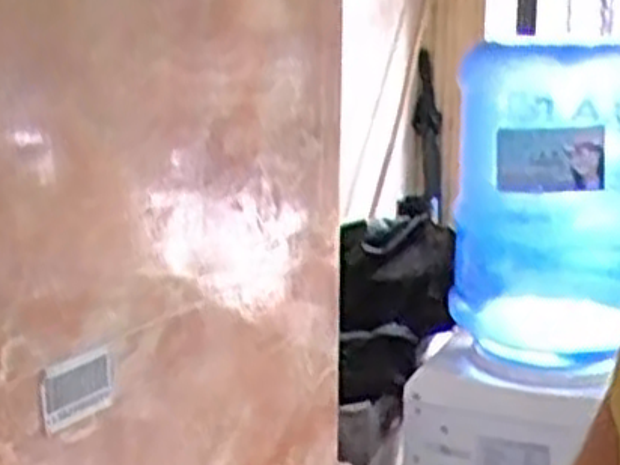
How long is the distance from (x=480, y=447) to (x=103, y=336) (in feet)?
2.50

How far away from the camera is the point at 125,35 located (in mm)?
609

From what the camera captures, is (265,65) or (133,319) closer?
(133,319)

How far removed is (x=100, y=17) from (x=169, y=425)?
0.27 meters

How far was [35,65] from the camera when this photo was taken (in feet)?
1.74

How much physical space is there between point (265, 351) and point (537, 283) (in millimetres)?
603

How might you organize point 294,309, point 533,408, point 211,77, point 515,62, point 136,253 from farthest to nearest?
point 515,62 > point 533,408 > point 294,309 > point 211,77 > point 136,253

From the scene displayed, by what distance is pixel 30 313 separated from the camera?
1.784 feet

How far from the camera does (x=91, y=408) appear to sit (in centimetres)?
60.0

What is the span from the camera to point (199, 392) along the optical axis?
69.9cm

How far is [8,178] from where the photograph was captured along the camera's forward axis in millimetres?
526

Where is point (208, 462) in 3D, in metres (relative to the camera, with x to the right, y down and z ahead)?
(-0.071, 0.162, 0.712)

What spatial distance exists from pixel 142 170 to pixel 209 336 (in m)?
0.14

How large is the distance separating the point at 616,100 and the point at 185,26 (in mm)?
846

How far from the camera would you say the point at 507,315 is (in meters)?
1.31

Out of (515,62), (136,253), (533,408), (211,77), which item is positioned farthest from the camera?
(515,62)

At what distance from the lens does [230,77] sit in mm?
704

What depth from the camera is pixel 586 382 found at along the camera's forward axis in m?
1.22

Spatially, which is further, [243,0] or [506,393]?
[506,393]

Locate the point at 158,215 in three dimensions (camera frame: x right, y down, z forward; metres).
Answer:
(-0.096, -0.011, 0.643)

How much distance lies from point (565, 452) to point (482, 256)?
26.4 centimetres

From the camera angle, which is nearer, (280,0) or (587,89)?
(280,0)

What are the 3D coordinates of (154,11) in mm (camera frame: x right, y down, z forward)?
(-98, -139, 635)
